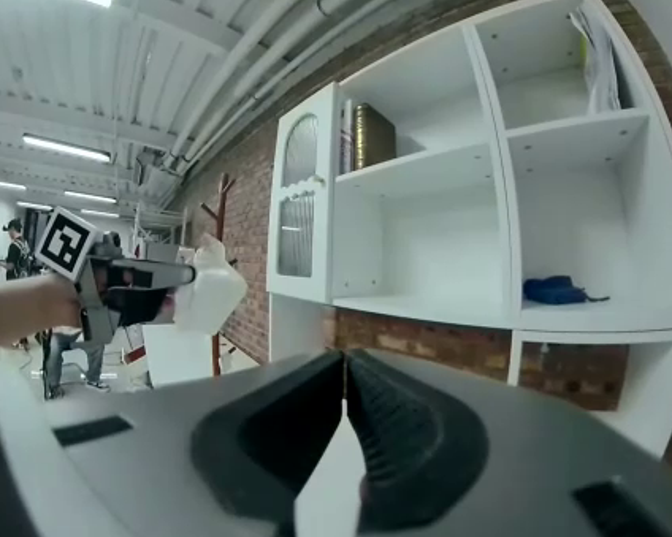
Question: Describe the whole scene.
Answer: A white cabinet with open shelves and a glass-paned door stands against a brick wall, holding a few books, some papers and a dark blue item. On the left, an arm with a marker-tagged gripper holds a white object, and people can be seen further back in the room. Pipes and strip lights run along the white ceiling, and the camera's own dark gripper fingers fill the bottom of the view.

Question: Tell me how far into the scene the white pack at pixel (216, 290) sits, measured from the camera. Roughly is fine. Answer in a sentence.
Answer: The white pack at pixel (216, 290) is at a depth of 30 cm.

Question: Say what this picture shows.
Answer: A wrist-view camera looks past dark gripper fingers at a white shelving unit on a brick wall, while another hand-held gripper on the left holds something white.

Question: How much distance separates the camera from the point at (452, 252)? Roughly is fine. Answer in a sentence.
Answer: The photo places the point at (452, 252) at a depth of 62 cm.

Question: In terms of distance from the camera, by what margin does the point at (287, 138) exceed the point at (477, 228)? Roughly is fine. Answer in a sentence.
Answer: With the point at (477, 228) set to zero depth, the point at (287, 138) sits at 18 cm.

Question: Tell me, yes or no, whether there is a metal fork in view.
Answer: No, there is no metal fork in view.

